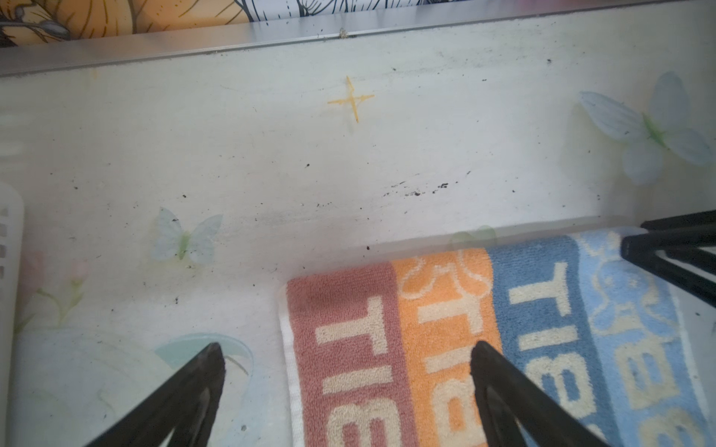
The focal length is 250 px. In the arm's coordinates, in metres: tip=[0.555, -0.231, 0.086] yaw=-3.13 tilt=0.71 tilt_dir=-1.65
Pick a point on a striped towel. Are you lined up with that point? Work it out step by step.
Striped towel: at (384, 328)
Where the gripper would land if lowered straight down: (339, 330)
Gap right in the image ≈ 0.027 m
Gap up in the image ≈ 0.000 m
Image right, in the arm's axes = (cos(yaw), sin(yaw)) = (cos(-3.13), sin(-3.13)) = (-1.000, -0.012)
Image up, in the arm's axes = (-sin(yaw), cos(yaw)) = (0.012, -1.000)
Move = gap right · image right + gap up · image up = 0.027 · (-1.000, -0.012) + 0.000 · (0.012, -1.000) = (-0.027, 0.000) m
Goal = tip + move = (0.555, -0.231) + (-0.027, 0.000) = (0.528, -0.231) m
Length of the move = √((-0.027)² + 0.000²) = 0.027 m
Lined up (within 0.02 m)? 0.027 ≥ 0.02, so no
